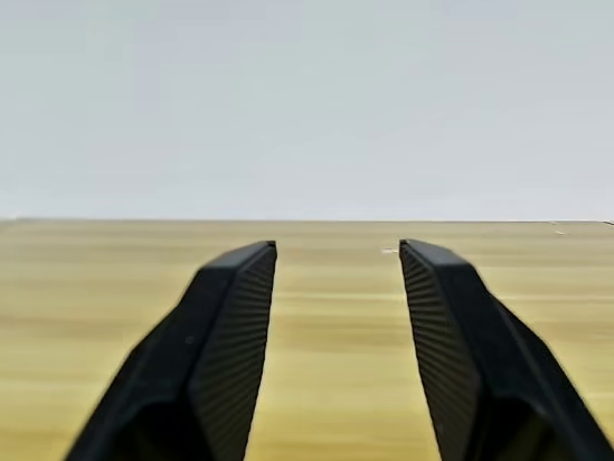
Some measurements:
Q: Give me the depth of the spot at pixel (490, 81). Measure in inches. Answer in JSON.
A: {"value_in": 21.5}
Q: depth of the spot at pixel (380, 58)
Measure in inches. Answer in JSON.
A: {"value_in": 21.5}
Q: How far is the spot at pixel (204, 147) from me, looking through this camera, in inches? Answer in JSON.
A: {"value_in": 24.0}
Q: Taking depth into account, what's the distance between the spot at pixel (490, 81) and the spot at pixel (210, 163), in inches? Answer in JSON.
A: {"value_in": 19.3}
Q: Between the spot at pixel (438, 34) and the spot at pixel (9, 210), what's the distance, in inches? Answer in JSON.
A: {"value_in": 32.5}
